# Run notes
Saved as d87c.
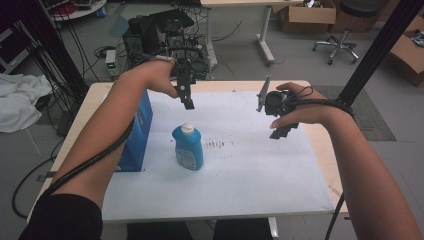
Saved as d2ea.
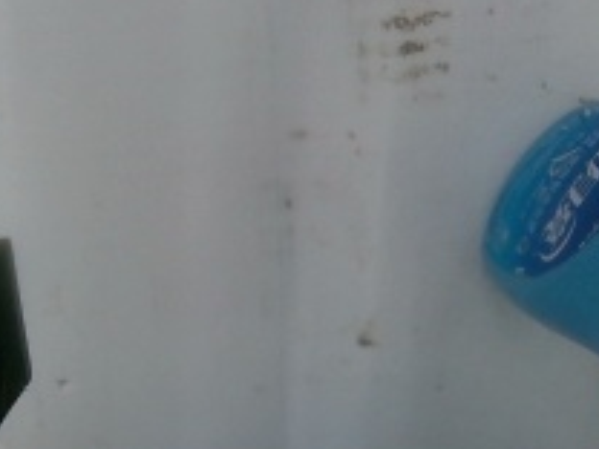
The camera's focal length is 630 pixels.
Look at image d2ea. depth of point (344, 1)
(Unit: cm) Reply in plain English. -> Roughly 27.1cm from the viewpoint.
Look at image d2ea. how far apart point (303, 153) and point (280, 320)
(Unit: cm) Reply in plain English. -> Straight line: 8.1cm.
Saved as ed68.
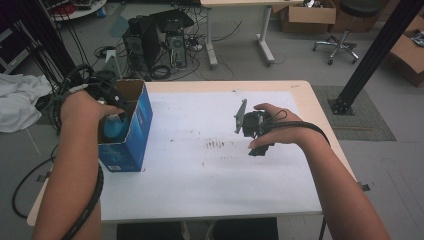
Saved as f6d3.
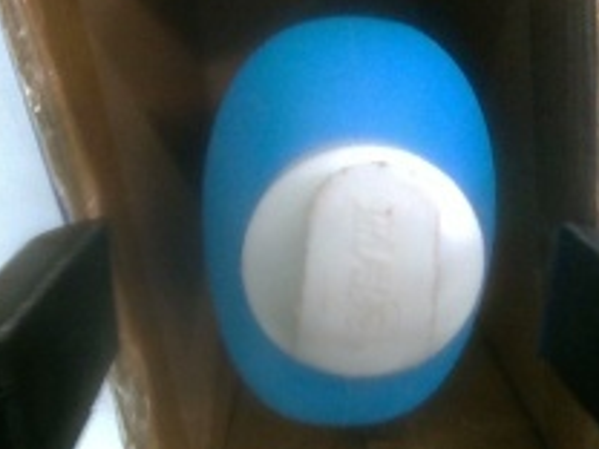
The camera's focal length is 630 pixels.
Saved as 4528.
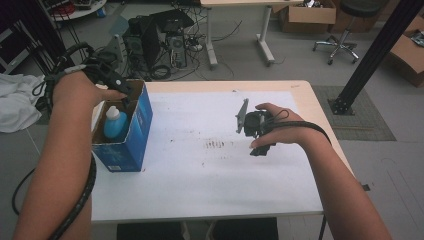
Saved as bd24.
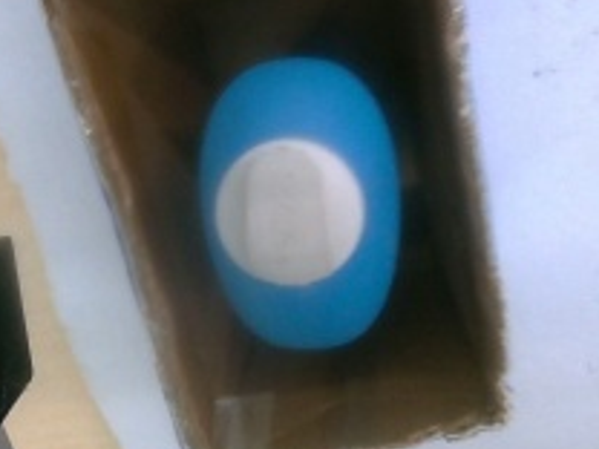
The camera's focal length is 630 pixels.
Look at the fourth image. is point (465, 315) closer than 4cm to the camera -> nope
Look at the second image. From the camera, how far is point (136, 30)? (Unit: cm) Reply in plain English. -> Roughly 27.8cm.
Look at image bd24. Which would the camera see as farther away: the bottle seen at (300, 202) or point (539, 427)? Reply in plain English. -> The more distant is point (539, 427).
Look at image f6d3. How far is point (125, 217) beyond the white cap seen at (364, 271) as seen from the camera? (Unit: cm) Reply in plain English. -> Close to 5.2cm.
